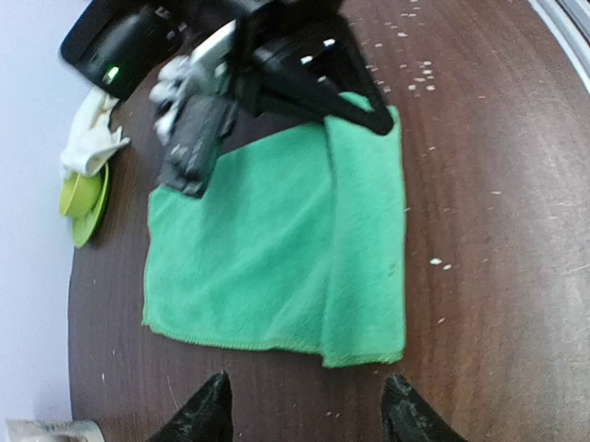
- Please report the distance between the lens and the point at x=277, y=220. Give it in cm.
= 20.1
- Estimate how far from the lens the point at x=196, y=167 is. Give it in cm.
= 13.7
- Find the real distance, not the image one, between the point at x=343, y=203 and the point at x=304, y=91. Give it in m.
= 0.064
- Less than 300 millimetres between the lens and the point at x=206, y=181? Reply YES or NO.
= YES
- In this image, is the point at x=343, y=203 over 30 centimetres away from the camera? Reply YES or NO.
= NO
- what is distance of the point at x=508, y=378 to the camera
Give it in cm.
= 12.1
